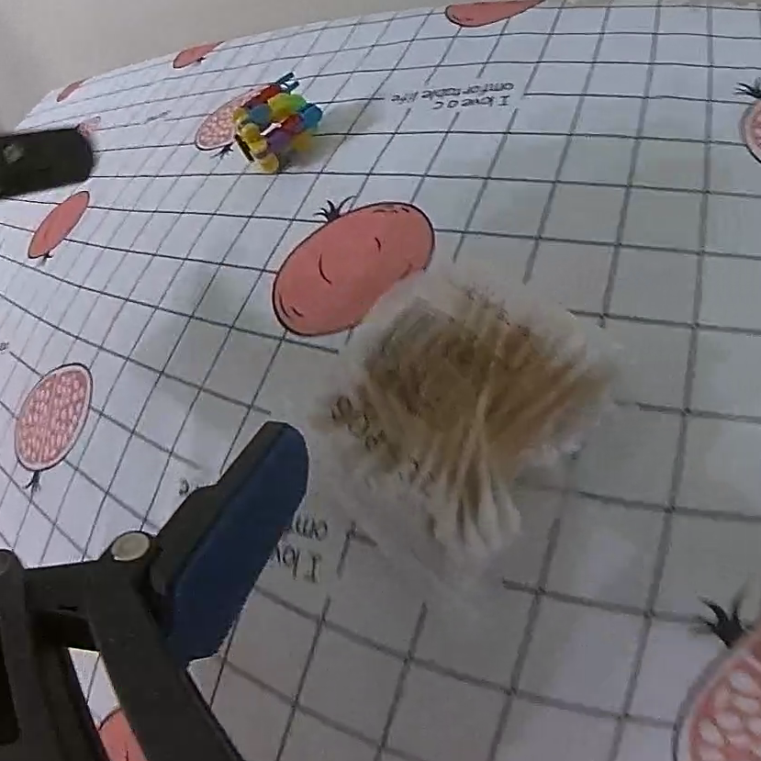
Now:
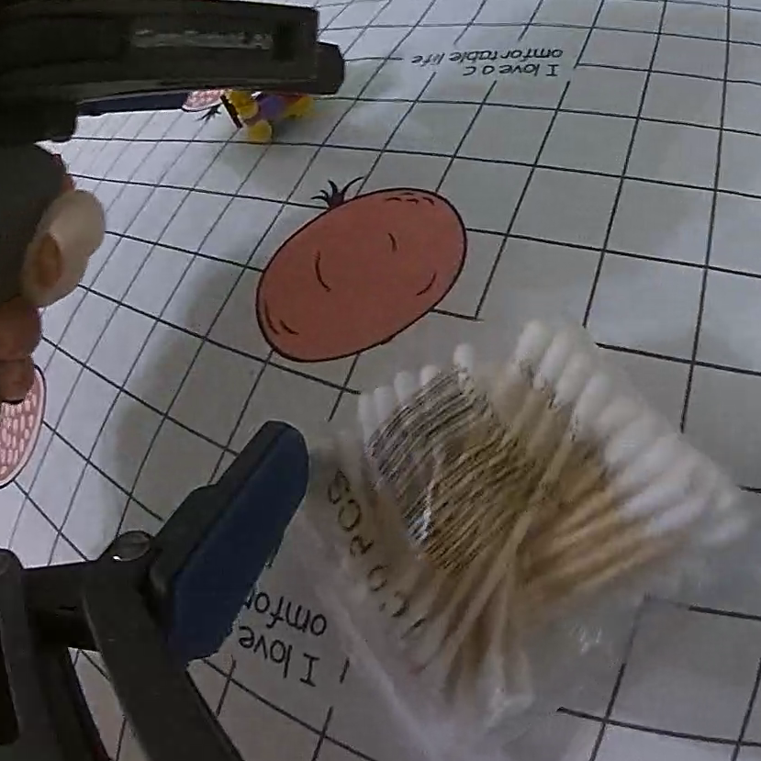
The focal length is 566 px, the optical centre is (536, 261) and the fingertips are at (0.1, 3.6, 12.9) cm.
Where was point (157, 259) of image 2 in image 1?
[187, 270]
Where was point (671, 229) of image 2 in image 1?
[593, 219]
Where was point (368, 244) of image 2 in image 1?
[359, 247]
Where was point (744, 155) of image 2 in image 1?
[656, 157]
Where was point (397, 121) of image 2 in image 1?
[380, 150]
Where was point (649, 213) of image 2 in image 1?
[576, 208]
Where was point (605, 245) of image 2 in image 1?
[541, 234]
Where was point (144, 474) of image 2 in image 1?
[183, 435]
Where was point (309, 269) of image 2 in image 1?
[314, 268]
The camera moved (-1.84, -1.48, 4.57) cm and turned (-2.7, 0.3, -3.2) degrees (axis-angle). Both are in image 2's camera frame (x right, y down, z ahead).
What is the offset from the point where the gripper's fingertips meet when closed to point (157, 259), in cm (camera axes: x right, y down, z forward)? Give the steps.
Match in image 1: (187, 270)
Lens distortion: noticeable, but triangulation still works here
Corrected for the turn = (187, 270) rotated by (2.7, -0.3, 3.2) degrees = (183, 224)
Shift in y = 224 - 259 = -35 px
Pixels from centre = 224 - 261 = -37 px
Depth = (focal length · move down - pixels from centre · move ahead) / shift = (566 · (-1.48) - (-37) · 4.57) / (-35) = (-837.68 - (-169.09)) / (-35) = -668.59 / (-35) = 19.1 cm
Right of the camera ≈ -15.2 cm
Down from the camera ≈ -0.1 cm
Offset = (right, down, depth) - fingertips = (-15.2, -0.1, 19.1) - (0.1, 3.6, 12.9) = (-15.3, -3.7, 6.2) cm
If I closed now, would that point be between the fingertips? no
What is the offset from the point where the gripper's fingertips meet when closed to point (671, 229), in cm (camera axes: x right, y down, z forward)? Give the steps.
Match in image 1: (593, 219)
Lens distortion: small
Corrected for the turn = (593, 219) rotated by (2.7, -0.3, 3.2) degrees = (593, 195)
Shift in x = 593 - 671 = -78 px
Pixels from centre = 593 - 536 = 57 px
Depth = (focal length · move right - pixels from centre · move ahead) / shift = (566 · (-1.84) - 57 · 4.57) / (-78) = (-1041.44 - 260.49) / (-78) = -1301.93 / (-78) = 16.7 cm
Right of the camera = (x - centre x) · depth / focal length = (671 - 536) · 16.7 / 566 = 4.0 cm
Down from the camera = (y - centre y) · depth / focal length = (229 - 261) · 16.7 / 566 = -0.9 cm
Offset = (right, down, depth) - fingertips = (4.0, -0.9, 16.7) - (0.1, 3.6, 12.9) = (3.9, -4.5, 3.8) cm
If I closed now, would that point be between the fingertips? no
